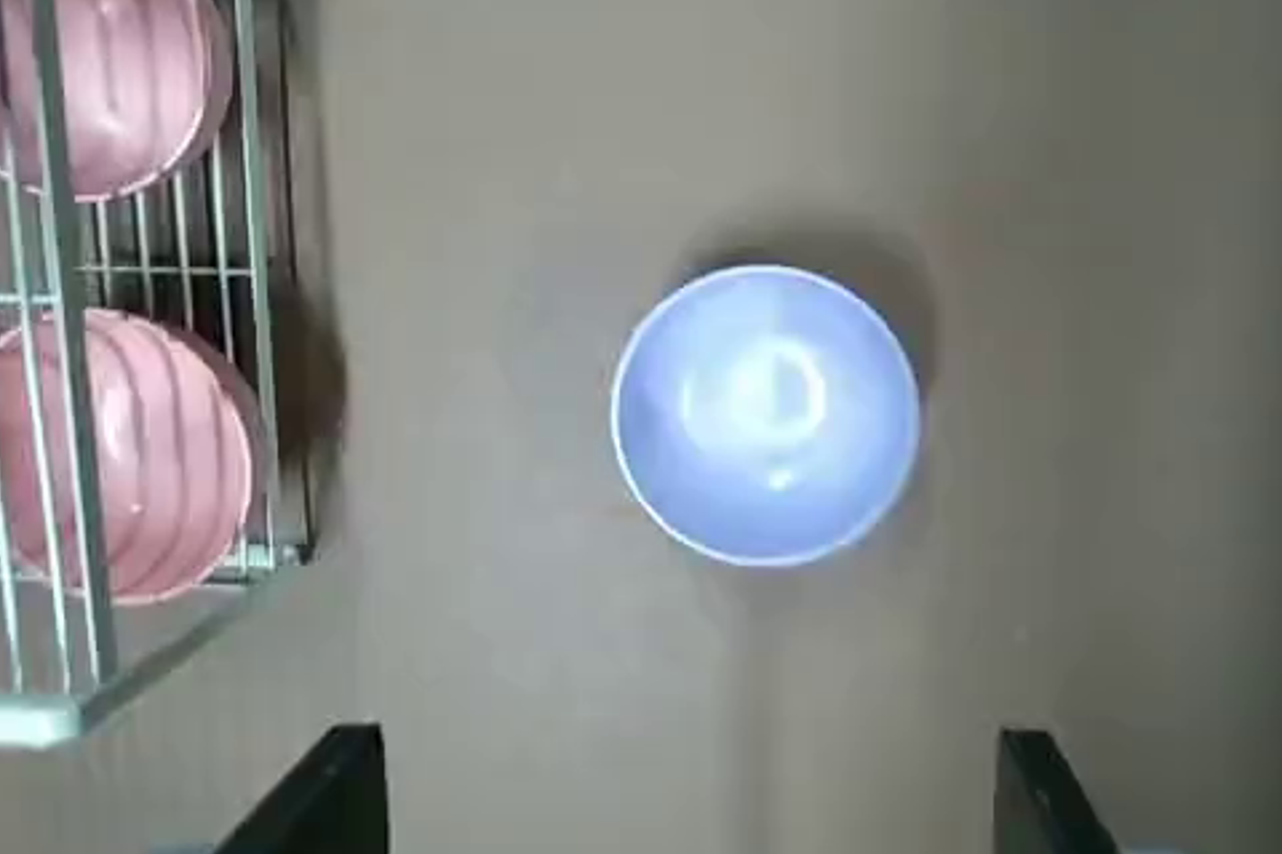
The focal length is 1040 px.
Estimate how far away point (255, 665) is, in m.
0.56
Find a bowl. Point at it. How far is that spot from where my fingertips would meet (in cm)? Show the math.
Where the fingertips would meet: pixel (697, 745), depth ≈ 15.6 cm
Bowl: pixel (765, 412), depth ≈ 51.0 cm
Forward = object depth − fingertip depth = 51.0 − 15.6 = 35.4 cm
Right of the fingertips ≈ 1.4 cm
Down from the fingertips ≈ -4.9 cm
Distance = √(forward² + right² + down²) = √(35.4² + 1.4² + (-4.9)²) = 35.8 cm
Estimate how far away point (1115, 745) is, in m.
0.54
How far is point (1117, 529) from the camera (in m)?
0.52
